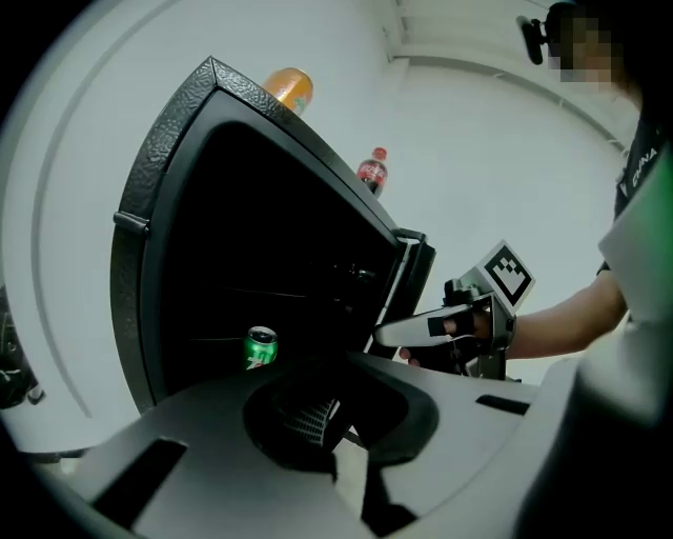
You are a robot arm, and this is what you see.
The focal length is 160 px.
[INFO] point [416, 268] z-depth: 11.7in.
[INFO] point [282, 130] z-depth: 3.6in.
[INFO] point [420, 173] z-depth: 24.1in.
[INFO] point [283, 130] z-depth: 3.6in.
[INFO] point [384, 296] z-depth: 12.3in.
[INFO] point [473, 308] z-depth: 5.4in.
